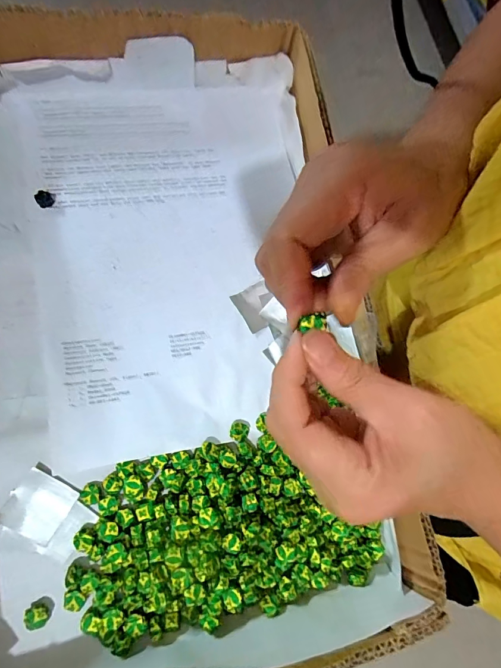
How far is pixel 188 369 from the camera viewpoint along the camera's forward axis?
276 mm

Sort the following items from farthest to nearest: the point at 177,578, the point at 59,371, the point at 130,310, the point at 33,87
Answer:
the point at 33,87
the point at 130,310
the point at 59,371
the point at 177,578

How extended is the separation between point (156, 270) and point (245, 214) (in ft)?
0.28

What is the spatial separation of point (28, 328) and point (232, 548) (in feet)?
0.66

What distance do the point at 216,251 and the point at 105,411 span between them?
0.15 meters

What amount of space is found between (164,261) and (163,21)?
6.76 inches

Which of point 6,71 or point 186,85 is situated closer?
point 6,71

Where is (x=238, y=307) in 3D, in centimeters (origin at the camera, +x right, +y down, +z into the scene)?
(-1.0, -1.9, 30.5)

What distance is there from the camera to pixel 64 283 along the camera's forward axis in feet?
0.91

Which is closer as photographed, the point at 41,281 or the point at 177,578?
the point at 177,578

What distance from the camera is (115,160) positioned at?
31.7cm

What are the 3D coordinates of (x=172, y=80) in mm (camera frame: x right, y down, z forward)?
(-66, -209, 342)

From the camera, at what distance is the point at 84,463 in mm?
231

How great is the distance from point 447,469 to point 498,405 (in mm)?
41

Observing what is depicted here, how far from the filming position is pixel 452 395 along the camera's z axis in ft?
0.64

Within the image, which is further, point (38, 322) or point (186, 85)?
point (186, 85)

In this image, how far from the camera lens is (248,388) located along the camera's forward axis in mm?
280

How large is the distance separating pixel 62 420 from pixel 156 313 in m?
0.10

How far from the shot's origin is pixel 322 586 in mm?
238

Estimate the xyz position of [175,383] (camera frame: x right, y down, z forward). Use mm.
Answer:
(-53, 36, 270)

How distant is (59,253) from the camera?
280 millimetres

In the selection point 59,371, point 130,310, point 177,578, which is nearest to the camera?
point 177,578

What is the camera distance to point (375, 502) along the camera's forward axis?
0.15 metres
